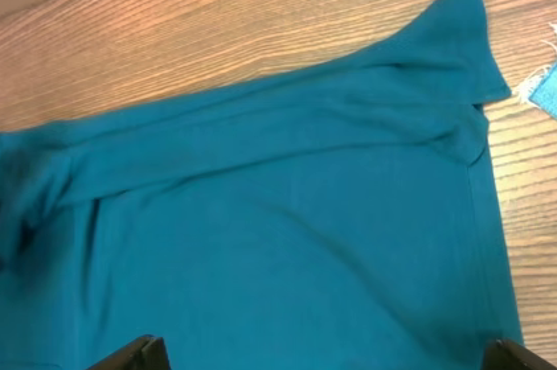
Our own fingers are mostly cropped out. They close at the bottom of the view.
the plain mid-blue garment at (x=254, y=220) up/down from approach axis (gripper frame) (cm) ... down 13.1
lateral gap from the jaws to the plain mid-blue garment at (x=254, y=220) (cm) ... left 7.3
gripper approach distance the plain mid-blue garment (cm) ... 32.7
